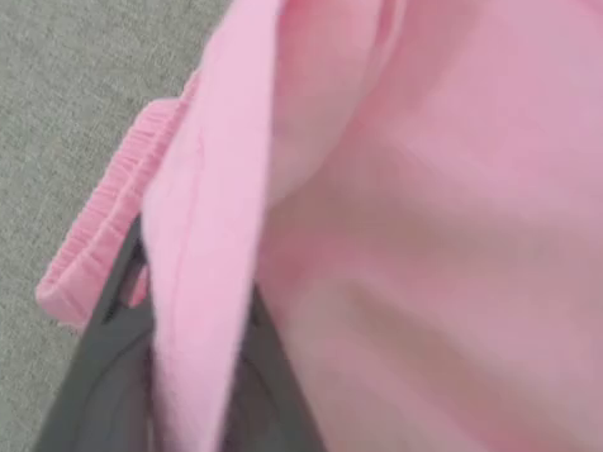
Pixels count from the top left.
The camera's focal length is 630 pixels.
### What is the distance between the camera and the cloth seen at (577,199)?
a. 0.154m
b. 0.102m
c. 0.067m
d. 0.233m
a. 0.154m

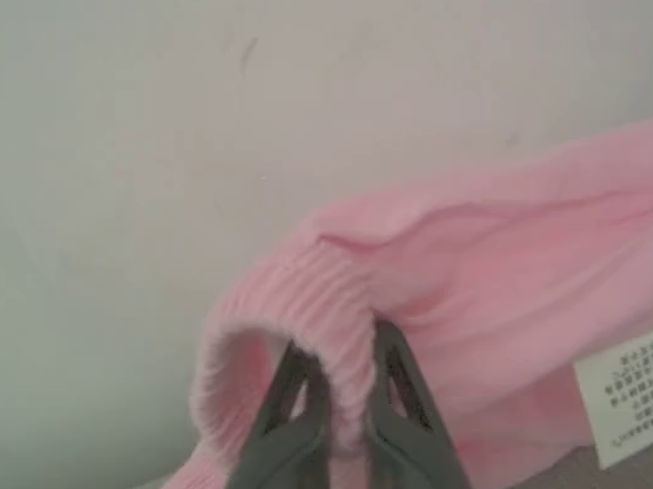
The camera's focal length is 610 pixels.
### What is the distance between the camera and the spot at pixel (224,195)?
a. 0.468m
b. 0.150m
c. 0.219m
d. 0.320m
d. 0.320m

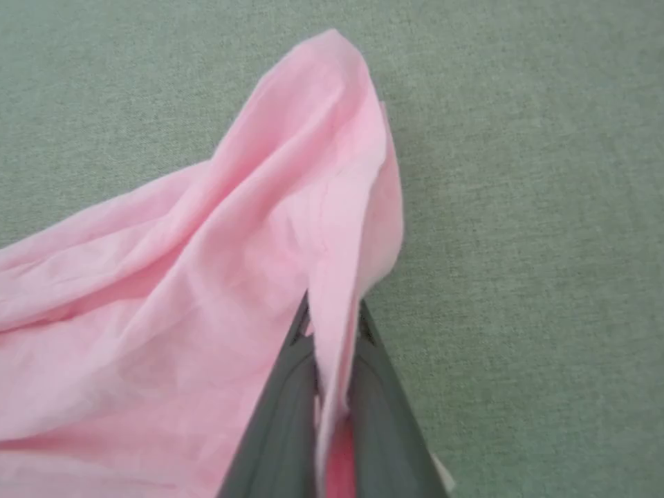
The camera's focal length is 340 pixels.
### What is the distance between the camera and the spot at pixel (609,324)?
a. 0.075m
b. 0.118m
b. 0.118m

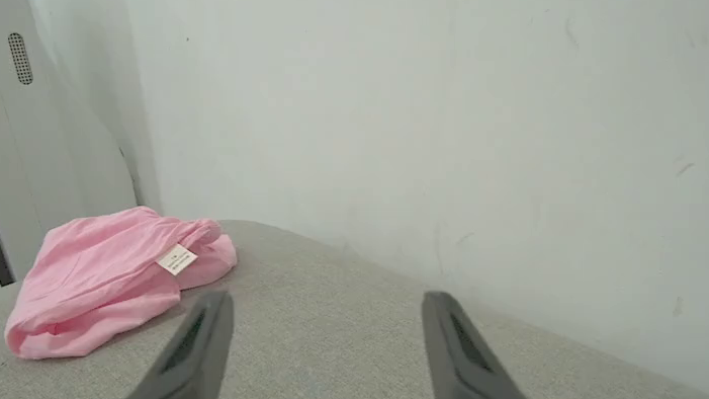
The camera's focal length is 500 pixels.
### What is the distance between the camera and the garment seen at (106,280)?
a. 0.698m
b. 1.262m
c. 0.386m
c. 0.386m

